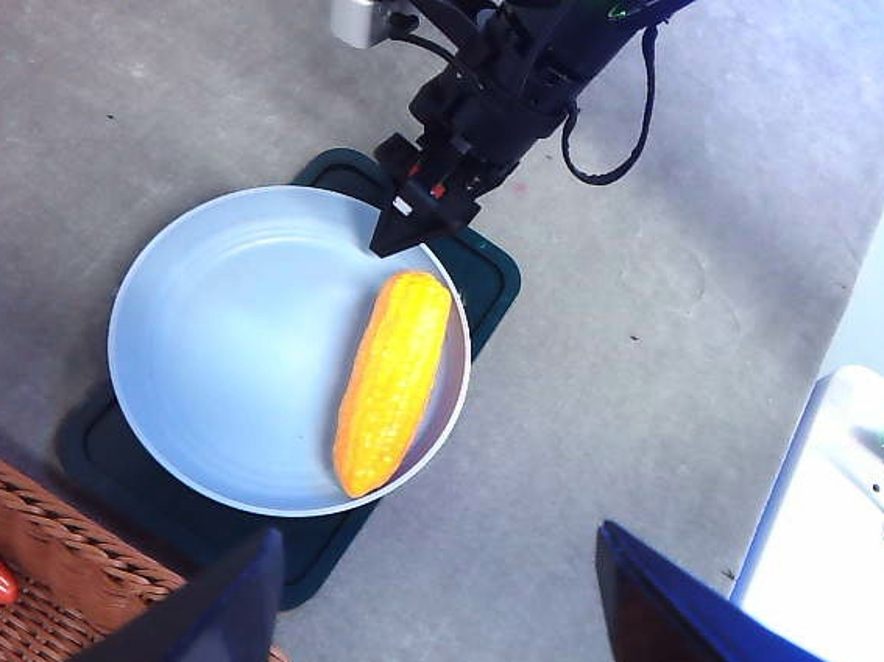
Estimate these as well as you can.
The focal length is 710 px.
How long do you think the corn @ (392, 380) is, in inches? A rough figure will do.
Approximately 5 in.

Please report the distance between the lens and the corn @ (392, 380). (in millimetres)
It's 398 mm away.

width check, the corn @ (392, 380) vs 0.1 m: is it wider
No.

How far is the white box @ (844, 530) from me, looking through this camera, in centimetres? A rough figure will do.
Maybe 47 cm.

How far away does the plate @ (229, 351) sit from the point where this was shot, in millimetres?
Depth: 428 mm.

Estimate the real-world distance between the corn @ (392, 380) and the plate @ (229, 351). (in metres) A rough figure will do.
0.11 m or so.

